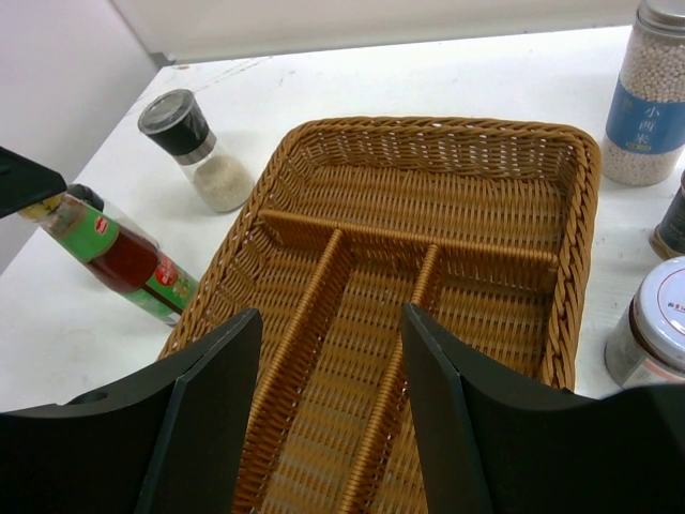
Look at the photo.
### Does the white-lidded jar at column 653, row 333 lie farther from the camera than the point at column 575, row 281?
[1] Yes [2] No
[2]

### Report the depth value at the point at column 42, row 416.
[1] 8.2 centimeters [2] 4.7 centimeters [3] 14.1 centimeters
[2]

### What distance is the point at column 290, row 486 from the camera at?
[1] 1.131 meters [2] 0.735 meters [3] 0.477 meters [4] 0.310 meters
[4]

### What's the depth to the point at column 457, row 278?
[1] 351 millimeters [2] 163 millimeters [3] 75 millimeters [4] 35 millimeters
[1]

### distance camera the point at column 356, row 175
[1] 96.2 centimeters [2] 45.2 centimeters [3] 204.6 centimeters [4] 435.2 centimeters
[2]

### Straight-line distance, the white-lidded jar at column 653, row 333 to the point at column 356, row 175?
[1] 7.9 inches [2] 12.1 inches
[2]

